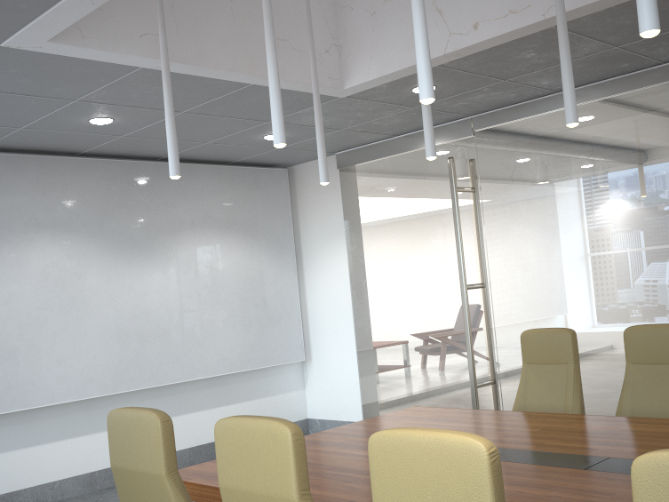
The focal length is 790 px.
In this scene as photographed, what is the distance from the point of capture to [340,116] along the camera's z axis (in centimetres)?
769

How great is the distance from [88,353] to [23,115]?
262 cm

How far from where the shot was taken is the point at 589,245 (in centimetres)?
744

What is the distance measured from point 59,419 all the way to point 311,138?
12.9 feet

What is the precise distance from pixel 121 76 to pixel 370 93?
2220mm

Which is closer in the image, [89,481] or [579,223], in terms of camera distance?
[579,223]

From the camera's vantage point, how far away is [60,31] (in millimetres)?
4608

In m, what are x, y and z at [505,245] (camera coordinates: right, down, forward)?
(1.74, -0.05, 8.06)

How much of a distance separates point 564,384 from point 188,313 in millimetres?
4582

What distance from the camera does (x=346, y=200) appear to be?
31.5 feet

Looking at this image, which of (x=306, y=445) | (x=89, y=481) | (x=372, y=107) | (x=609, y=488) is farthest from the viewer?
(x=89, y=481)

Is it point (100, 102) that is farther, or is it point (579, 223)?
point (579, 223)

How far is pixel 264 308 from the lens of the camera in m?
9.65

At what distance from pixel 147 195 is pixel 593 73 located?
471 cm

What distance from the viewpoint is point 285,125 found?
784 cm

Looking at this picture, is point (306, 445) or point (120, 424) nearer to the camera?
point (120, 424)

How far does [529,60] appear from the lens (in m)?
6.35

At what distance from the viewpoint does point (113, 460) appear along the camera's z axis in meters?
3.43

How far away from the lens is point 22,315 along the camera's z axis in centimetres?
748

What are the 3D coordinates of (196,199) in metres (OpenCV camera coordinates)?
(-1.59, -0.60, 9.09)

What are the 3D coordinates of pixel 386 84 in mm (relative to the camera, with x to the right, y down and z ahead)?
(430, -1390, 6643)

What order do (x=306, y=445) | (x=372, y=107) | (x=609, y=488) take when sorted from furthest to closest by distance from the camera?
(x=372, y=107), (x=306, y=445), (x=609, y=488)

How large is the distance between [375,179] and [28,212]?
3.86m
